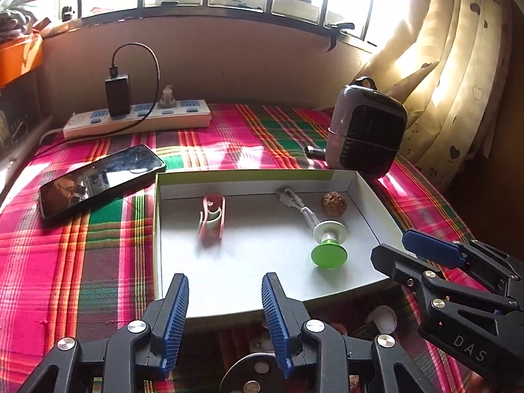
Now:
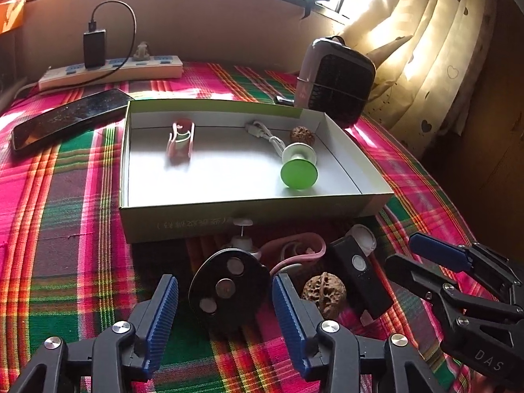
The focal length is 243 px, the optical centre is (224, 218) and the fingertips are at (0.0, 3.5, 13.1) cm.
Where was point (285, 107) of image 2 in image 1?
[316, 166]
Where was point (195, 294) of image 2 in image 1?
[226, 388]
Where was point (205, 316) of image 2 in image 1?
out of view
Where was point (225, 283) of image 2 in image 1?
[252, 385]
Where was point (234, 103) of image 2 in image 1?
[263, 171]
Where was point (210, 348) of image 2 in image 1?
out of view
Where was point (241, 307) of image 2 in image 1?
out of view
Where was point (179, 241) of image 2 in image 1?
[213, 335]
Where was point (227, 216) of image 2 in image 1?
[258, 317]
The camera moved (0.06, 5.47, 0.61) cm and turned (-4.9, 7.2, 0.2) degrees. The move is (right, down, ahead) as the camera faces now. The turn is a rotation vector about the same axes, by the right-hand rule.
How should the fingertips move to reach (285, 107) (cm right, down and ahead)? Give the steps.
Match in image 1: (316, 166)
Lens distortion: too large to triangulate
Estimated depth ≈ 26.0 cm
Right of the camera ≈ 7.3 cm
Down from the camera ≈ -13.1 cm
Offset = (right, down, depth) - fingertips = (7.3, -13.1, 26.0) - (0.0, 3.5, 13.1) = (7.3, -16.6, 12.9) cm
Between the fingers? no
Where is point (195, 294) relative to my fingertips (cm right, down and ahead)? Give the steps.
Match in image 1: (226, 388)
Lens distortion: too large to triangulate
Estimated depth ≈ 12.7 cm
Right of the camera ≈ -1.6 cm
Down from the camera ≈ 4.2 cm
Offset = (right, down, depth) - fingertips = (-1.6, 4.2, 12.7) - (0.0, 3.5, 13.1) = (-1.6, 0.7, -0.4) cm
Between the fingers? yes
